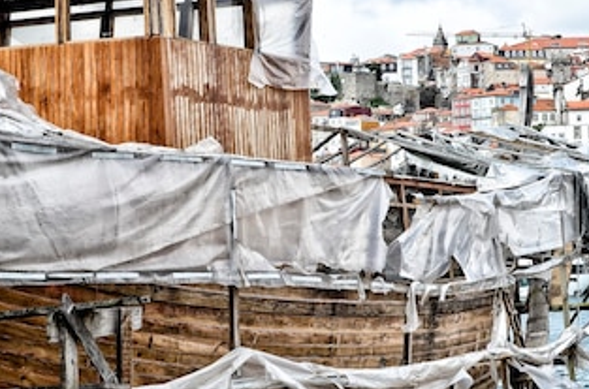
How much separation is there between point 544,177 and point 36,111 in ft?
25.6

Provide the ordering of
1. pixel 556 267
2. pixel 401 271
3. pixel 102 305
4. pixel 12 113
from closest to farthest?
pixel 102 305, pixel 12 113, pixel 401 271, pixel 556 267

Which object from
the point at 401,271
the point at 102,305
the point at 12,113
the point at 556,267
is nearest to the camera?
the point at 102,305

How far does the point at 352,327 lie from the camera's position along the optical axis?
16436mm

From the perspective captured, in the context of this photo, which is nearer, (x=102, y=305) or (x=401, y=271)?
(x=102, y=305)

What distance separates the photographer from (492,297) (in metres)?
20.6

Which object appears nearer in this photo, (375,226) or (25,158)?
(25,158)

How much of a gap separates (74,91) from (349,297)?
3636 millimetres

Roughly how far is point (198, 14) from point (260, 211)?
268cm

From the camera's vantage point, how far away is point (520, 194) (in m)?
19.2

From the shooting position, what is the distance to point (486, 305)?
20.6 m

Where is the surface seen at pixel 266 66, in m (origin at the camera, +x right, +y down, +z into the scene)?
(-0.31, -1.40, 16.60)

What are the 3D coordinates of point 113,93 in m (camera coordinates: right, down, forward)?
(-1.82, -1.03, 15.34)

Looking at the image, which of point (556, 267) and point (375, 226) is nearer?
point (375, 226)

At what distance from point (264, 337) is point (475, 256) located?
11.6 feet

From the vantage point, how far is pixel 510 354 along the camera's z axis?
18.3 metres

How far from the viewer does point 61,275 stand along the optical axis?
1246 centimetres

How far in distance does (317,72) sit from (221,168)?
12.4 ft

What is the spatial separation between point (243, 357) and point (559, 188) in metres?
7.87

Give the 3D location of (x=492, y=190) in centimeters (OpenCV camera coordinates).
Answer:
(243, -5, 1886)

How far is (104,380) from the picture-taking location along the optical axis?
11.6 m

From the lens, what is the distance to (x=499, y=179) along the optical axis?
21043 millimetres

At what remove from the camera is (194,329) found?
14.5m
